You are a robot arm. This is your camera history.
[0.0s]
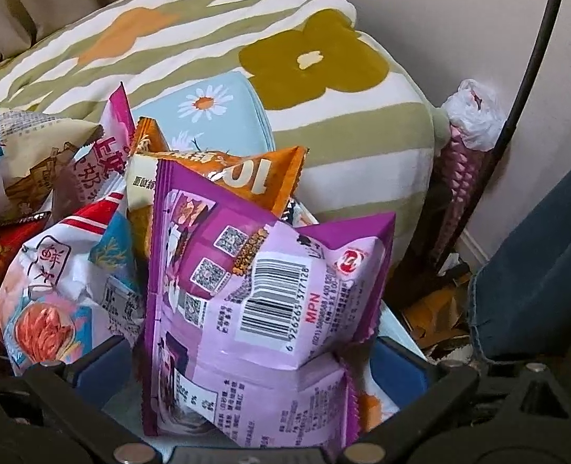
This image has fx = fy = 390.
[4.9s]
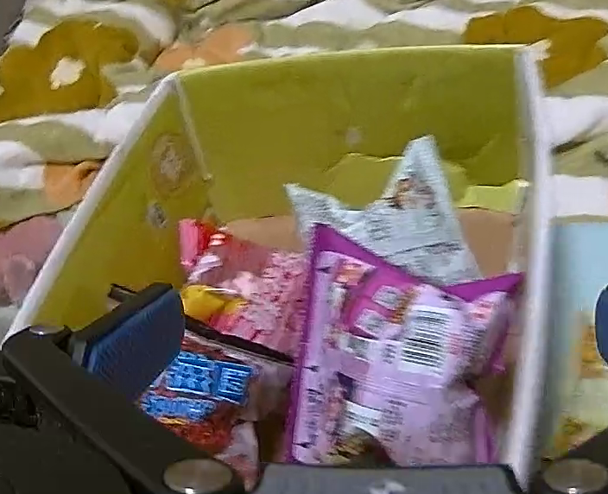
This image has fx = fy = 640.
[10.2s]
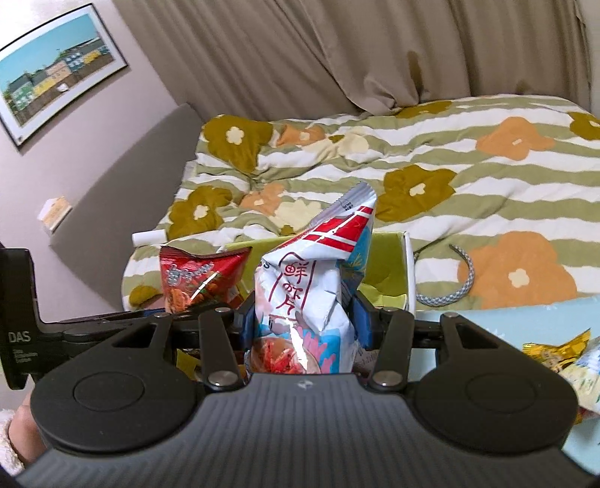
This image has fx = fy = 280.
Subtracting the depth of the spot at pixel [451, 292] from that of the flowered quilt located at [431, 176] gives two hundred twenty-seven millimetres.
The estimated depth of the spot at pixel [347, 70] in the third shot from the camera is one thousand eight millimetres.
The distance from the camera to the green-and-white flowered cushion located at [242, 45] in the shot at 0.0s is seven hundred thirteen millimetres.
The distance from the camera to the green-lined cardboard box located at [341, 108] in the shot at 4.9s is four hundred fourteen millimetres.
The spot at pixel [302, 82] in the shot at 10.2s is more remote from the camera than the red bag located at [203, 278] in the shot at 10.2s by one thousand three millimetres.
